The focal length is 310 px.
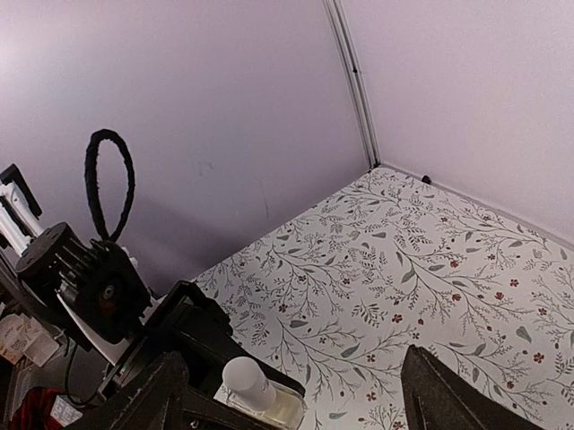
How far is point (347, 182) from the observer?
89.9cm

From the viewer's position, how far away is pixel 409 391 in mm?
91

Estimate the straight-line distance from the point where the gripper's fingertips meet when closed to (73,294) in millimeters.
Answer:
88

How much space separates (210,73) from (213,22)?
4.66 inches

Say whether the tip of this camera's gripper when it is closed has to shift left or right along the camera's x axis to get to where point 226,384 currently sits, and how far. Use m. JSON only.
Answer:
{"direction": "left", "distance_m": 0.025}

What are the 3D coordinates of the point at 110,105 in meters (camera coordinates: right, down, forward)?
(-0.368, -0.224, 0.535)

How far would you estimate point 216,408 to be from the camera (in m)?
0.127

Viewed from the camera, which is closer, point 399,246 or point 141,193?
point 399,246

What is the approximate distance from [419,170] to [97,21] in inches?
32.97

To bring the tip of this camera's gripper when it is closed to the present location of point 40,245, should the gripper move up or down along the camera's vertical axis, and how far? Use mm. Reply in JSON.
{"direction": "up", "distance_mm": 28}

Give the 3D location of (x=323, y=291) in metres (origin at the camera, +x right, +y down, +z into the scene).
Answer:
(0.064, 0.144, 0.547)

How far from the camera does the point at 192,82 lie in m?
0.599

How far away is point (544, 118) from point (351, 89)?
20.40 inches

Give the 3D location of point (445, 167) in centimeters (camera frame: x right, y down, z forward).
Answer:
(37.4, -10.8, 66.0)

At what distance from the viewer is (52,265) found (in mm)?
166

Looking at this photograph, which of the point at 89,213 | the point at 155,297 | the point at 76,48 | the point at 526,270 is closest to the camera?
the point at 526,270

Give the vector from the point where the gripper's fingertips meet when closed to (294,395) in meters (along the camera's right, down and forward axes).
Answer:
(0.002, 0.036, 0.037)

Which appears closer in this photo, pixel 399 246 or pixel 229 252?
pixel 399 246

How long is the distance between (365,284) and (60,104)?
701mm

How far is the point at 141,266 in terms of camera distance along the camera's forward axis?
0.692m

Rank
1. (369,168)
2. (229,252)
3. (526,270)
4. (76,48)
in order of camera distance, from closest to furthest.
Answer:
(526,270), (76,48), (229,252), (369,168)

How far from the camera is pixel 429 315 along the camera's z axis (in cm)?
42.7

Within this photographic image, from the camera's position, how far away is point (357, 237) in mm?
633

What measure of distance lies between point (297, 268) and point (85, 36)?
2.159ft

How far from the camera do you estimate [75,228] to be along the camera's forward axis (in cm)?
58.2

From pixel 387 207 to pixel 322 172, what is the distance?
0.767 ft

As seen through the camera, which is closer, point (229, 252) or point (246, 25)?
point (246, 25)
